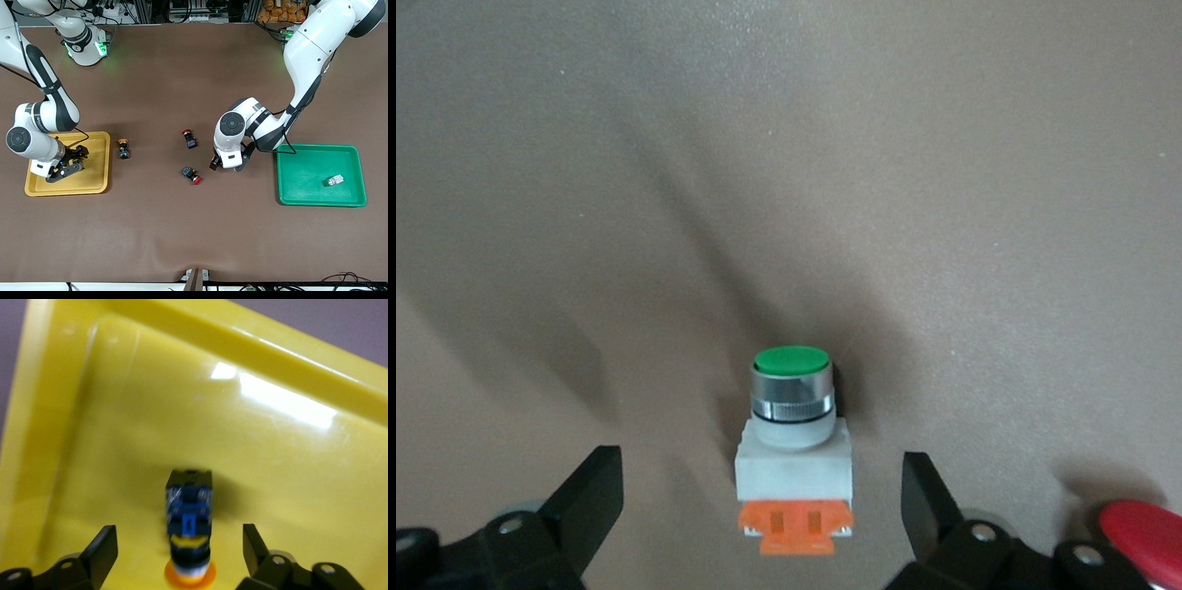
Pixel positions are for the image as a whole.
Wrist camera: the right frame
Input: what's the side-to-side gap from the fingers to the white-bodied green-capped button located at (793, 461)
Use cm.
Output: 1.0 cm right
